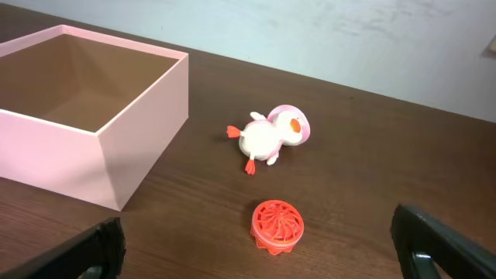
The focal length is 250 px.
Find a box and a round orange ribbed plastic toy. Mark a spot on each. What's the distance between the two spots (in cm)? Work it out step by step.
Box: at (94, 85), depth ≈ 39.3 cm
Round orange ribbed plastic toy: at (276, 219), depth ≈ 24.9 cm
Difference in the image plane ≈ 31.5 cm
Depth difference = 39.3 − 24.9 = 14.4 cm
Distance = √(difference in the image plane² + depth difference²) = √(31.5² + 14.4²) = 34.6 cm
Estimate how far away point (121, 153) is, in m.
0.232
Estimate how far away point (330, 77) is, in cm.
58.9
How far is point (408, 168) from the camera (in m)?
0.384
